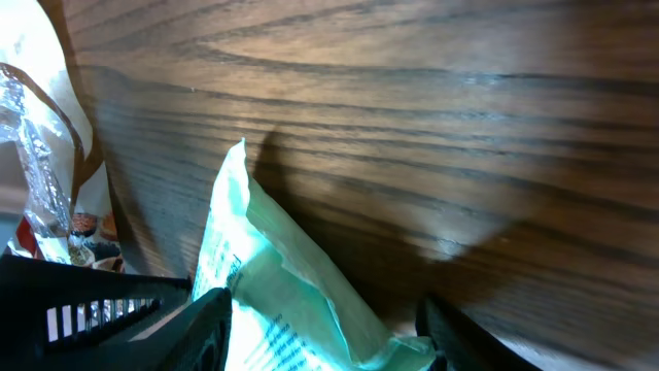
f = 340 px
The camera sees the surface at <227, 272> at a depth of 100 mm.
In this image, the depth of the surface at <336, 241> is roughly 107 mm.
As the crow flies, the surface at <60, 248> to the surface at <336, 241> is 163 mm.
